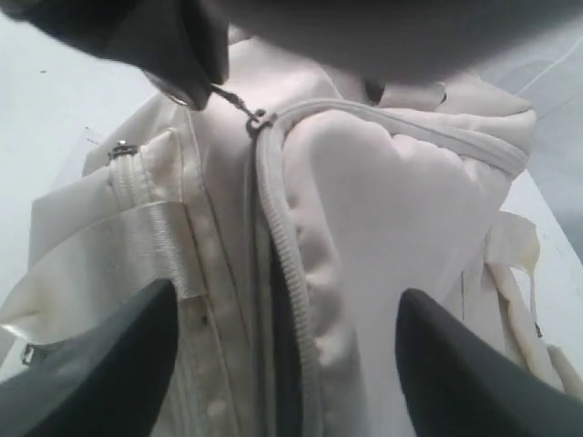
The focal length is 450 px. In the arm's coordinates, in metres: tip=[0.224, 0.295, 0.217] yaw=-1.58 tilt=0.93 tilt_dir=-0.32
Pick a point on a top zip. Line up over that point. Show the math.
Top zip: at (287, 256)
Going straight down, the gripper lands at: (234, 351)
Error right in the picture ≈ 0.001 m
Error up in the picture ≈ 0.020 m
Picture right, in the arm's axes = (cos(yaw), sin(yaw)) = (cos(-1.58), sin(-1.58)) = (-0.009, -1.000)
Picture up, in the arm's axes = (-sin(yaw), cos(yaw)) = (1.000, -0.009)
Move = error right × picture right + error up × picture up = 0.001 × (-0.009, -1.000) + 0.020 × (1.000, -0.009) = (0.020, -0.001) m
Goal = tip + move = (0.224, 0.295) + (0.020, -0.001) = (0.244, 0.294) m
Length of the move = √(0.020² + (-0.001)²) = 0.02002 m
Lined up already (within 0.02 m)? 0.02002 ≥ 0.02, so no
